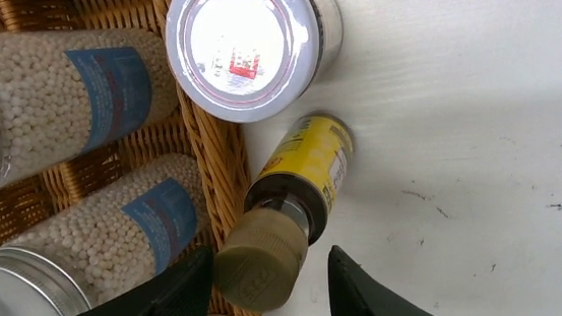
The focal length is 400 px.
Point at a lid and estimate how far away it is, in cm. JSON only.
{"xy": [242, 24], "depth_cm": 15.0}
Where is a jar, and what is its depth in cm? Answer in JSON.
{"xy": [48, 96], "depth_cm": 15.6}
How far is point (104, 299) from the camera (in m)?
0.17
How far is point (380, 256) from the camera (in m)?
0.29
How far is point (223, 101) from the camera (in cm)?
16.4
